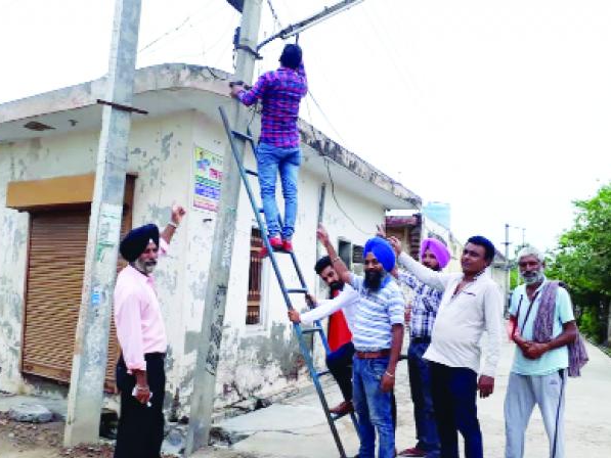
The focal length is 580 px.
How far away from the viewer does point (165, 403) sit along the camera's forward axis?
17.8ft

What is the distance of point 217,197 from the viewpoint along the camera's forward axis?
5907 mm

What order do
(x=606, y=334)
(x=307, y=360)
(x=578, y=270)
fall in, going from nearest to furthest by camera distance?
(x=307, y=360) → (x=578, y=270) → (x=606, y=334)

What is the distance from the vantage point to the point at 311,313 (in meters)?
3.98

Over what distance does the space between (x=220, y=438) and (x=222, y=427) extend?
22cm

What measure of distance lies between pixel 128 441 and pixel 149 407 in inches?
8.4

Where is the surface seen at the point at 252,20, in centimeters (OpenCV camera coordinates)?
(-43, -169, 471)

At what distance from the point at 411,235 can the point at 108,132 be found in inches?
347

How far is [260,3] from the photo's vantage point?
4.76 metres

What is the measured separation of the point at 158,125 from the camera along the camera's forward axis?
580 centimetres

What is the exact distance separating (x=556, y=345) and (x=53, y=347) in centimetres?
515

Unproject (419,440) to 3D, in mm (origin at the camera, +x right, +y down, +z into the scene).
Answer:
(883, 1642, 4504)

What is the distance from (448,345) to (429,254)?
109 cm

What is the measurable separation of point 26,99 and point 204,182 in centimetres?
214

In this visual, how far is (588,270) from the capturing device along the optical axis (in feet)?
40.6

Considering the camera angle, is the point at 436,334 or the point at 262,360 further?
the point at 262,360

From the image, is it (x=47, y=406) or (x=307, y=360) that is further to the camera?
(x=47, y=406)

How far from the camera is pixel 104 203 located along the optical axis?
15.4 ft

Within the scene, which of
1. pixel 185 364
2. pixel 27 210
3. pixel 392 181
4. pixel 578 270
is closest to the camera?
pixel 185 364

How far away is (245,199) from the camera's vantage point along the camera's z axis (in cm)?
665

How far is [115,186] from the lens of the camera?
477 centimetres

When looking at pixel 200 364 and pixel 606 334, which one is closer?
pixel 200 364

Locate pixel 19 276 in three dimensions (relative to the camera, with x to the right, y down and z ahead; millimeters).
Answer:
(-3347, 558, 6862)
